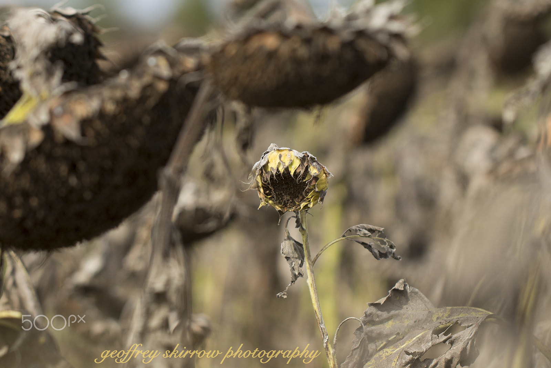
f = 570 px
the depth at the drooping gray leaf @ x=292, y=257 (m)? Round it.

Around 0.50 metres.

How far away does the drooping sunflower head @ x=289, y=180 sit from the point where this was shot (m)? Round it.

The camera is 0.49 metres from the drooping sunflower head @ x=289, y=180.

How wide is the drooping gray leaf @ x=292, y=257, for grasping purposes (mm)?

I'd put it at 17 millimetres.

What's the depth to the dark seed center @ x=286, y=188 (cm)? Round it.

49 centimetres from the camera.

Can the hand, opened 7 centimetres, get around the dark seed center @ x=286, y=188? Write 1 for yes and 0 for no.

1

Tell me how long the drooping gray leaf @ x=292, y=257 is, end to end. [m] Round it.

Probably 0.07 metres.

